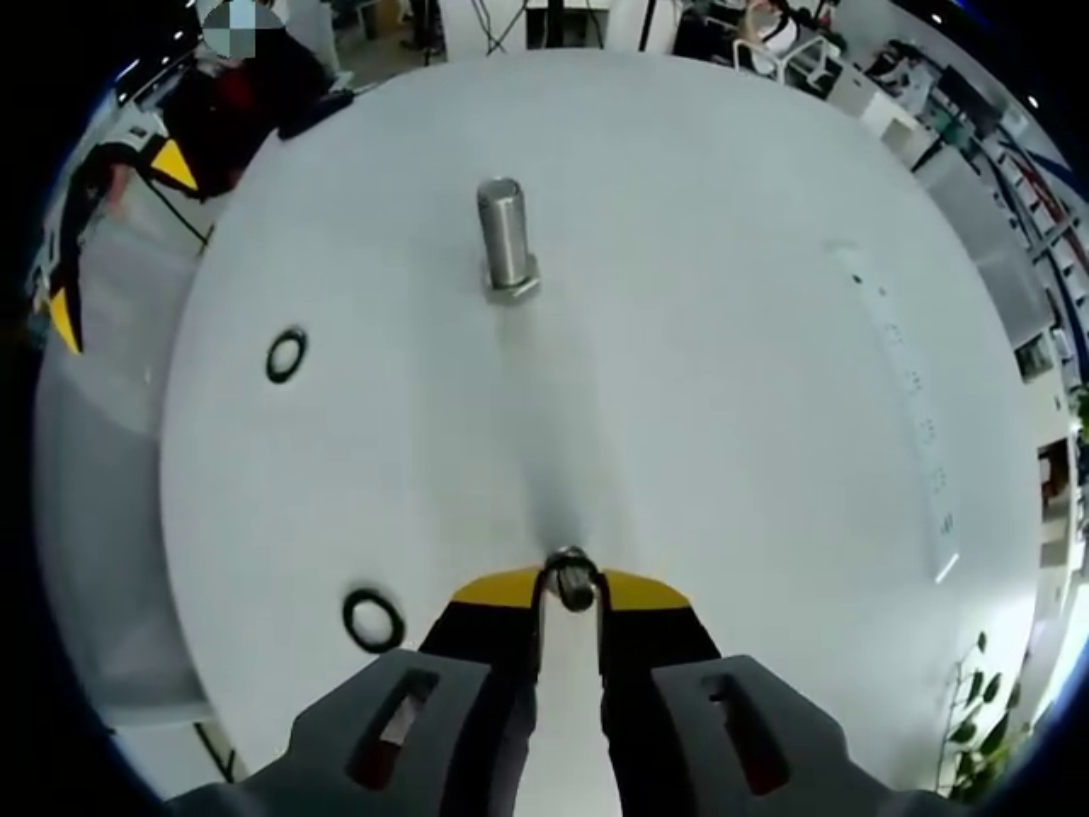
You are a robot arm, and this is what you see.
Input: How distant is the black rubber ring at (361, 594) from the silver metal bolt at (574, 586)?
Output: About 10.6 cm.
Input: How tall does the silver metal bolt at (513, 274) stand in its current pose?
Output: It's 6.7 cm tall.
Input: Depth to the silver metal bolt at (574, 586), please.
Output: About 11.6 cm.
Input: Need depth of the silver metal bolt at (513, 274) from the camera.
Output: It's 16.6 cm away.
